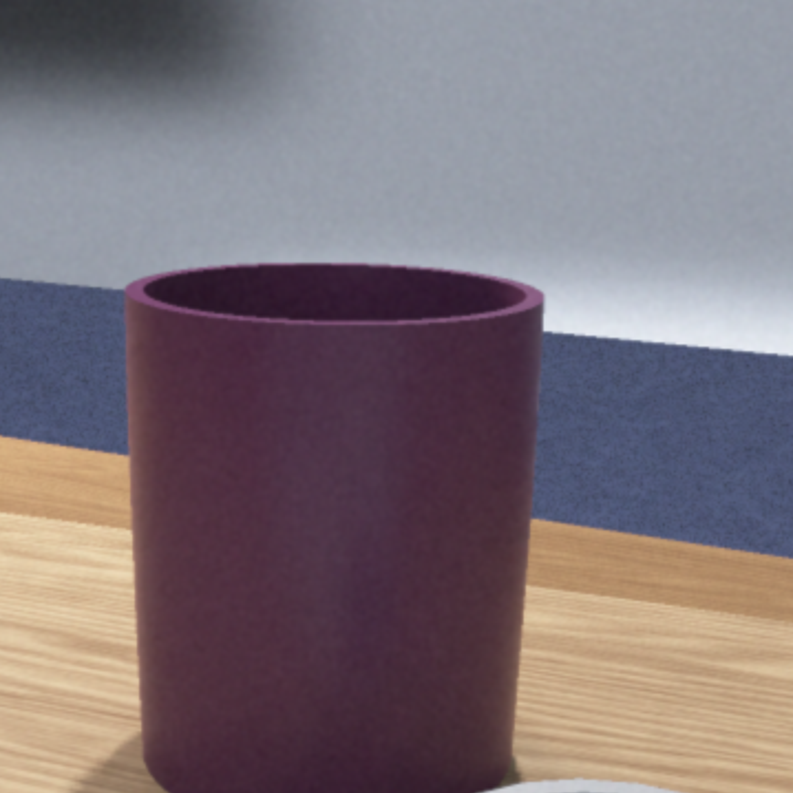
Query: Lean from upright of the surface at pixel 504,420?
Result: about 1°
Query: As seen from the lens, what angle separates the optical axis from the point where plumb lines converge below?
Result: about 78°
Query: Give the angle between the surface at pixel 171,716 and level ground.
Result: about 88°
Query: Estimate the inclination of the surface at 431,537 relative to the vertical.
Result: about 2°
